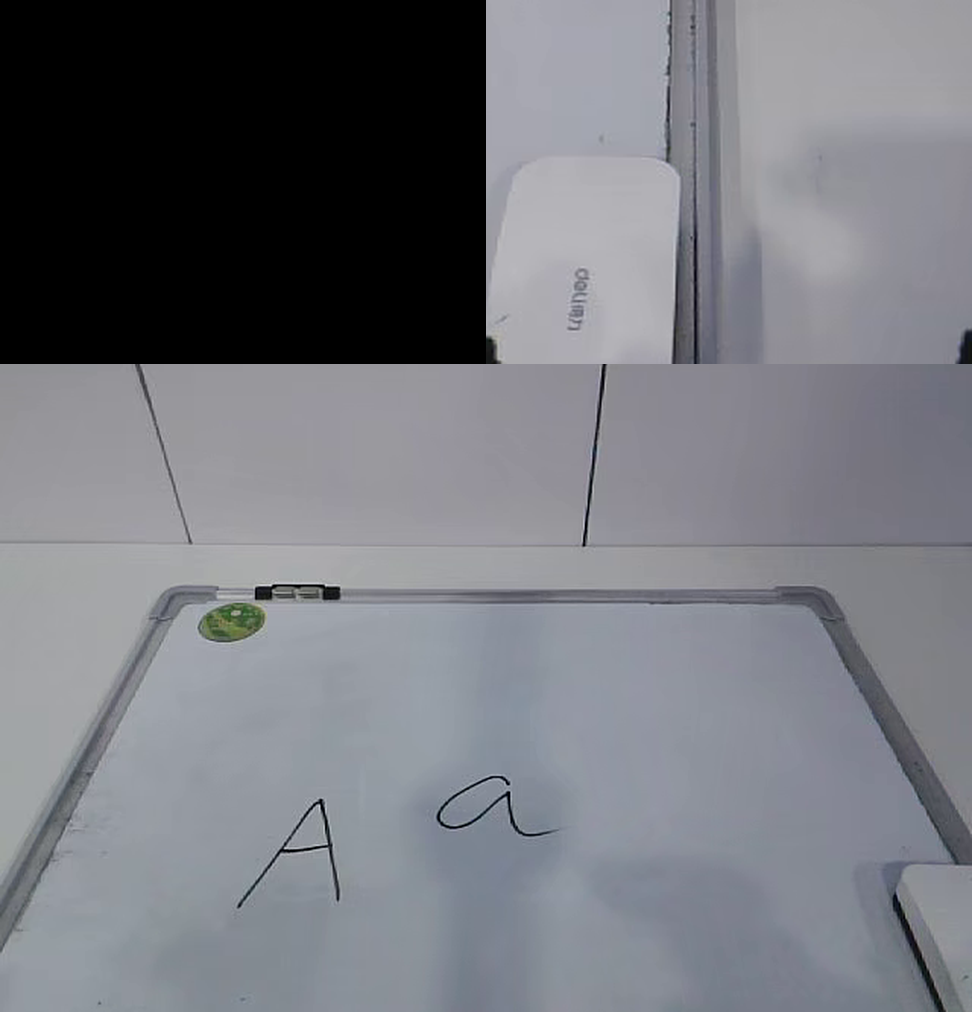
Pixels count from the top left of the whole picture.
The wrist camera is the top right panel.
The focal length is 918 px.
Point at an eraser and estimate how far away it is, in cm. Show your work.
Position in the image: (592, 331)
Opposite edges: (494, 340), (675, 348)
Span in pixels = √((675 − 494)² + (348 − 340)²) = 181 px
Physical span ≈ 5.6 cm
Distance = focal length × physical span / span in pixels = 918 × 5.6 / 181 = 28.4 cm
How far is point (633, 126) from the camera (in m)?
0.38
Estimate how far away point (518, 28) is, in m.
0.41
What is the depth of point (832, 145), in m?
0.39
